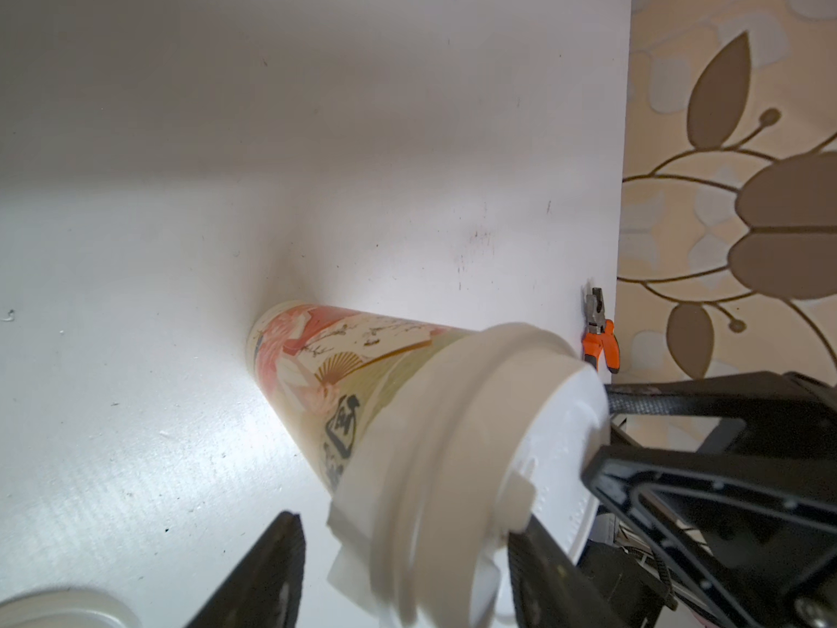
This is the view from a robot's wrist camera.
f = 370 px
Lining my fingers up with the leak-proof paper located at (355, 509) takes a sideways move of 0.5 in to the left.
